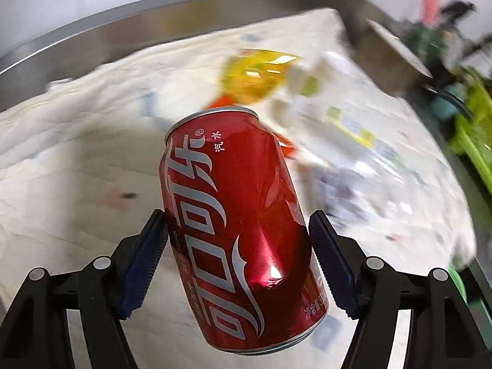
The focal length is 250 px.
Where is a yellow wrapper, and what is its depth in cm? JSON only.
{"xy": [256, 72], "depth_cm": 28.9}
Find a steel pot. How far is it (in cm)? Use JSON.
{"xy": [384, 48], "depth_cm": 39.7}
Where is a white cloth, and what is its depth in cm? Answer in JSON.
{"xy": [57, 172], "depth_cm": 19.3}
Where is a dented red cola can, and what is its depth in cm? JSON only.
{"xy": [237, 211], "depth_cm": 8.9}
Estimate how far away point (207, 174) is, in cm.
9.5
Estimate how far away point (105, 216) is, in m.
0.19
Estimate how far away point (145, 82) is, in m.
0.25
